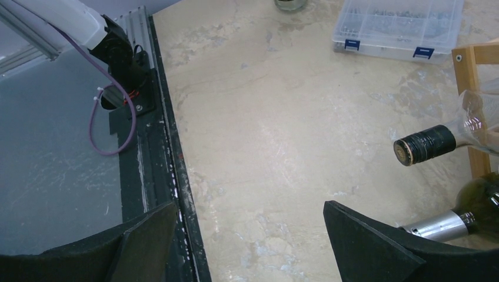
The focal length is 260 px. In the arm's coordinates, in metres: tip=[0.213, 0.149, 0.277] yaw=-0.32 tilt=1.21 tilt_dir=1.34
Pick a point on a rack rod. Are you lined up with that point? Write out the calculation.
Rack rod: pixel (465, 58)
Going straight down, the gripper lands at: (294, 246)
Offset right in the image ≈ 0.213 m
Offset up in the image ≈ 0.167 m
Image right, in the arm's axes = (cos(yaw), sin(yaw)) = (cos(-0.32), sin(-0.32)) = (0.949, -0.315)
Image up, in the arm's axes = (-sin(yaw), cos(yaw)) = (0.315, 0.949)
Move = offset right × image right + offset up × image up = 0.213 × (0.949, -0.315) + 0.167 × (0.315, 0.949) = (0.255, 0.091) m
Goal = tip + move = (0.213, 0.149) + (0.255, 0.091) = (0.468, 0.240) m
Distance to move = √(0.255² + 0.091²) = 0.271 m
Lined up (within 0.02 m)? 0.271 ≥ 0.02, so no
